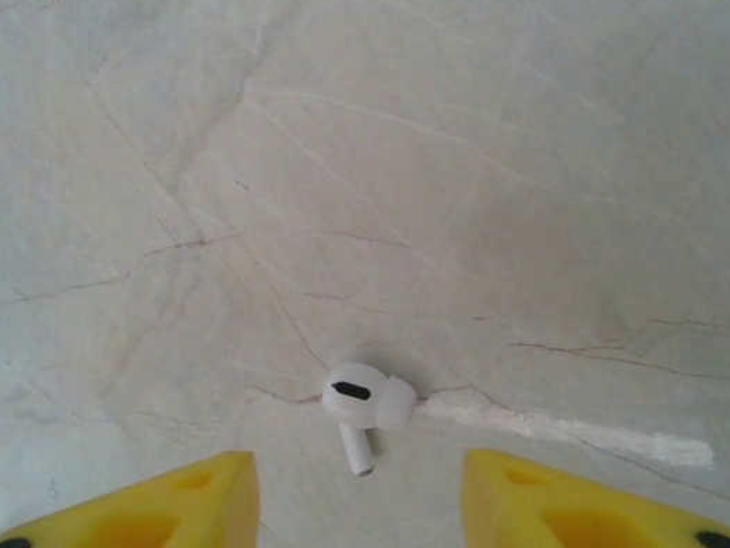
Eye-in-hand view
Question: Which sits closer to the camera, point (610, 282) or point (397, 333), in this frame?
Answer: Point (610, 282) is closer.

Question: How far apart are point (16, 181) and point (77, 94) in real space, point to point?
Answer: Estimated: 4.8 cm.

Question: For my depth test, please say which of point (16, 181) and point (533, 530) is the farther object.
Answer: Looks like point (16, 181).

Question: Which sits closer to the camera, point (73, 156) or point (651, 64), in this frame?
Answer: I'd say point (651, 64).

